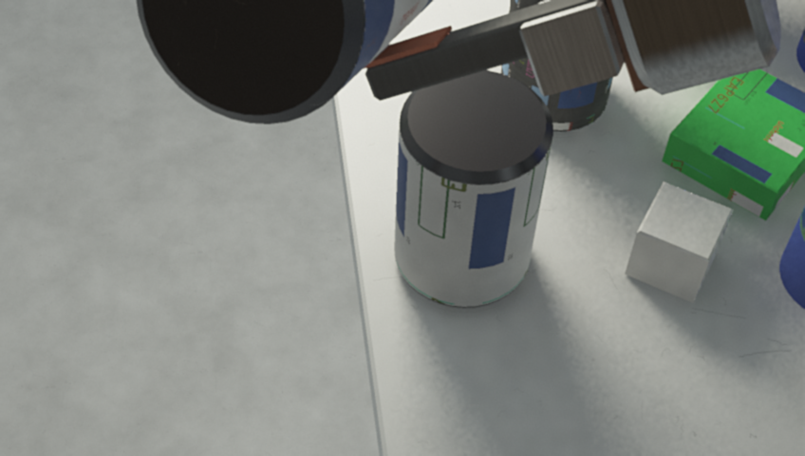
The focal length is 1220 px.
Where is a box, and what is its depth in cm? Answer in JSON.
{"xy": [743, 141], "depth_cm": 69.1}
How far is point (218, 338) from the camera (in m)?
1.444
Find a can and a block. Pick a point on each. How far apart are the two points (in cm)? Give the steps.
Can: pixel (470, 187), depth ≈ 56.5 cm
Block: pixel (678, 241), depth ≈ 62.9 cm
Offset in the image plane ≈ 11.3 cm
Depth offset = 62.9 - 56.5 = 6.4 cm
Distance = √(offset in the image plane² + depth offset²) = √(11.3² + 6.4²) = 13.0 cm
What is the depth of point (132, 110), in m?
1.661
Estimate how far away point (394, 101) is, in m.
0.738
